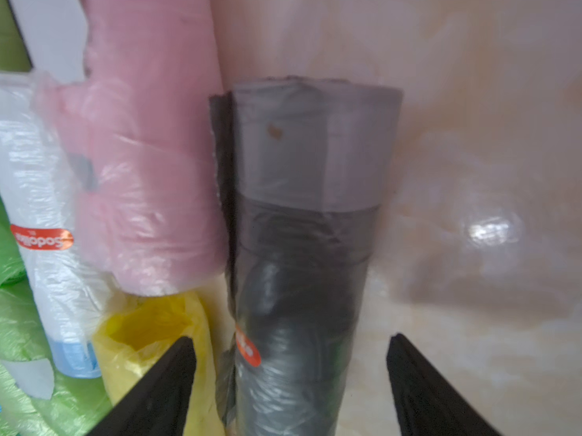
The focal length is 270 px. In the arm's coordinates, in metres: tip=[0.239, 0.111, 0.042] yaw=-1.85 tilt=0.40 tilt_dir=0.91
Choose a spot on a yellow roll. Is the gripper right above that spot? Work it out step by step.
Yellow roll: at (138, 334)
Going straight down, the gripper lands at: (287, 351)
Gap right in the picture ≈ -0.073 m
Gap up in the picture ≈ -0.017 m, ignoring height (the point only appears above the landing spot because of the viewpoint)
Picture right, in the arm's axes = (cos(yaw), sin(yaw)) = (cos(-1.85), sin(-1.85)) = (-0.276, -0.961)
Picture up, in the arm's axes = (-sin(yaw), cos(yaw)) = (0.961, -0.276)
Move = gap right × picture right + gap up × picture up = -0.073 × (-0.276, -0.961) + (-0.017) × (0.961, -0.276) = (0.004, 0.075) m
Goal = tip + move = (0.239, 0.111) + (0.004, 0.075) = (0.243, 0.186) m
Distance to move = √(0.004² + 0.075²) = 0.075 m
Lined up (within 0.02 m)? 0.075 ≥ 0.02, so no
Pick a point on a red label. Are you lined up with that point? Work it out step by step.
Red label: at (246, 348)
Going straight down, the gripper lands at: (287, 351)
Gap right in the picture ≈ -0.012 m
Gap up in the picture ≈ 0.003 m
Picture right, in the arm's axes = (cos(yaw), sin(yaw)) = (cos(-1.85), sin(-1.85)) = (-0.276, -0.961)
Picture up, in the arm's axes = (-sin(yaw), cos(yaw)) = (0.961, -0.276)
Move = gap right × picture right + gap up × picture up = -0.012 × (-0.276, -0.961) + 0.003 × (0.961, -0.276) = (0.006, 0.011) m
Goal = tip + move = (0.239, 0.111) + (0.006, 0.011) = (0.245, 0.122) m
Distance to move = √(0.006² + 0.011²) = 0.013 m
Lined up (within 0.02 m)? 0.013 < 0.02, so yes
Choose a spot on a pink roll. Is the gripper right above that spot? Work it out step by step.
Pink roll: at (130, 119)
Going straight down, the gripper lands at: (287, 351)
Gap right in the picture ≈ -0.037 m
Gap up in the picture ≈ 0.075 m
Picture right, in the arm's axes = (cos(yaw), sin(yaw)) = (cos(-1.85), sin(-1.85)) = (-0.276, -0.961)
Picture up, in the arm's axes = (-sin(yaw), cos(yaw)) = (0.961, -0.276)
Move = gap right × picture right + gap up × picture up = -0.037 × (-0.276, -0.961) + 0.075 × (0.961, -0.276) = (0.082, 0.015) m
Goal = tip + move = (0.239, 0.111) + (0.082, 0.015) = (0.321, 0.126) m
Distance to move = √(0.082² + 0.015²) = 0.083 m
Lined up (within 0.02 m)? 0.083 ≥ 0.02, so no
